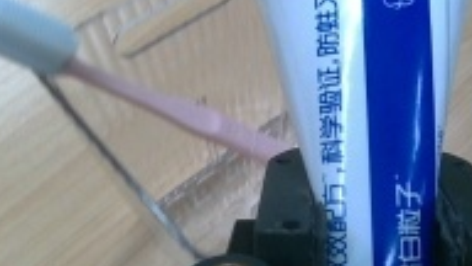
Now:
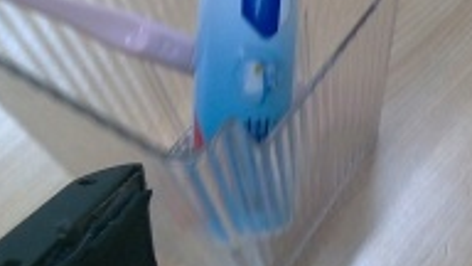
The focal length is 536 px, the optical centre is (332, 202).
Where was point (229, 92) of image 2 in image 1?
hidden
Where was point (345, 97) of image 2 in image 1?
hidden
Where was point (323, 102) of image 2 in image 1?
hidden
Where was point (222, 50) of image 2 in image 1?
hidden
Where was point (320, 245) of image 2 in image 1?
out of view
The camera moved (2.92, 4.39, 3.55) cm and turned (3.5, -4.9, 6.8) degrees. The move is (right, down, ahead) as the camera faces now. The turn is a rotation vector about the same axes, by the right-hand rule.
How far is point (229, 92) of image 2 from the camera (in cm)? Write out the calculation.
Match in image 1: hidden, so can't triangulate
Estimated depth ≈ 15.6 cm
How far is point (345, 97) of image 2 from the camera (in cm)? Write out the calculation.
Match in image 1: hidden, so can't triangulate
Estimated depth ≈ 18.2 cm
